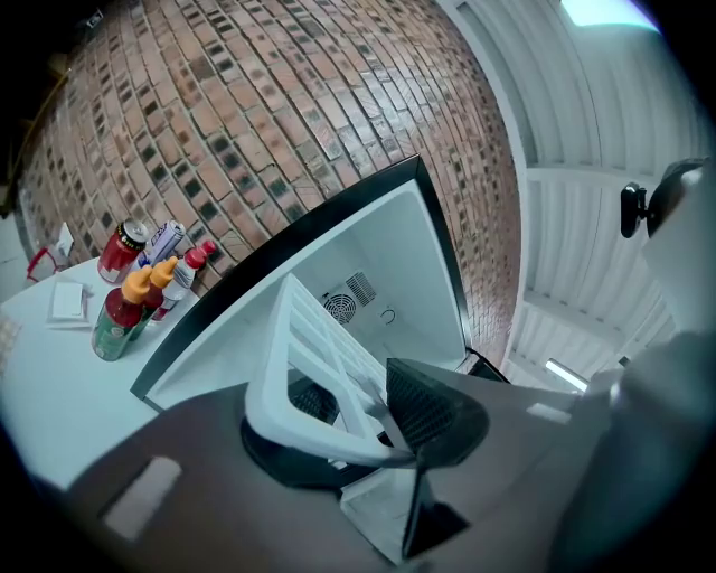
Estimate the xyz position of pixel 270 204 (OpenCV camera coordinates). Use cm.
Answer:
(-22.8, -20.3, 38.0)

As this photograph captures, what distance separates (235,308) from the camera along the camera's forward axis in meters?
0.128

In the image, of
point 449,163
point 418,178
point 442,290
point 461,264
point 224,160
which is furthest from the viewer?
point 461,264

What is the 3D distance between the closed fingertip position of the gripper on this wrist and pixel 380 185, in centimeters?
14.9

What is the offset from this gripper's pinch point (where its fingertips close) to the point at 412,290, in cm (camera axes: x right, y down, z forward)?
(9.5, -4.0, 21.2)

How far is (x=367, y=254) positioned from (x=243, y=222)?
32.6cm

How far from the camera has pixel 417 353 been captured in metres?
0.388

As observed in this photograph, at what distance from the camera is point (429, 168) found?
517 mm

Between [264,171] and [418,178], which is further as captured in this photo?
[264,171]

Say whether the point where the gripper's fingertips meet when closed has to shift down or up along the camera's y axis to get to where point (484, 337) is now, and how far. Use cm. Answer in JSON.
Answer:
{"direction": "down", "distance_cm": 43.4}

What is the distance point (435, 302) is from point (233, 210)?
1.646 ft

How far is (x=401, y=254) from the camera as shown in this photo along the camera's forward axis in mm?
266

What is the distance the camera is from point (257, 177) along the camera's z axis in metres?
0.343

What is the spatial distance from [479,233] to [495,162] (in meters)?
0.418

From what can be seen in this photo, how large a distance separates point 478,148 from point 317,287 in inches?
37.15

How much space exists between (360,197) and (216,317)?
167mm

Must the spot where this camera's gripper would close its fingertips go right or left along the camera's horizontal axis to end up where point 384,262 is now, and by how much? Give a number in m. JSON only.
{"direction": "right", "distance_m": 0.042}

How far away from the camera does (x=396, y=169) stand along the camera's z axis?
0.143m

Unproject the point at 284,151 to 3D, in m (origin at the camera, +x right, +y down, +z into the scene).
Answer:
(-0.191, -0.336, 0.345)

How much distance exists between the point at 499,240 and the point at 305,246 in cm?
119.5

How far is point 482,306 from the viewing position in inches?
40.60

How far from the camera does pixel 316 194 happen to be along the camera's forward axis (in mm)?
417

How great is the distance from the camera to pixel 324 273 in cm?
36.2

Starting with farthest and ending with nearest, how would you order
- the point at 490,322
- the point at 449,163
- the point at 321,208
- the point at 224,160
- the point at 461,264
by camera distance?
the point at 490,322 > the point at 461,264 > the point at 449,163 > the point at 224,160 > the point at 321,208

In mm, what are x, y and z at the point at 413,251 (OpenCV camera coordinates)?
(76, -46, 232)

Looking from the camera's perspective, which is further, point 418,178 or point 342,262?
point 342,262

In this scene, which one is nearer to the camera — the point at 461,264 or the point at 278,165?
the point at 278,165
